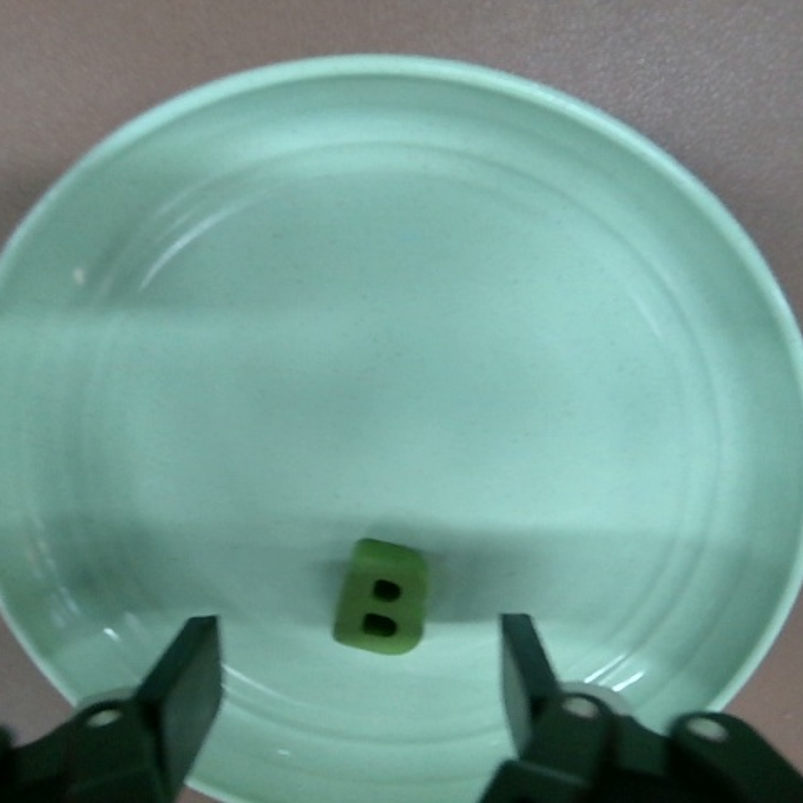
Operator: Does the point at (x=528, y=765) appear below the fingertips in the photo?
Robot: yes
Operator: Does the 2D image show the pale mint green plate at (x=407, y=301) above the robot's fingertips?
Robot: yes
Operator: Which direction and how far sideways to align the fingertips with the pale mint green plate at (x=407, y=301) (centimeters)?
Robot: right 1.2 centimeters
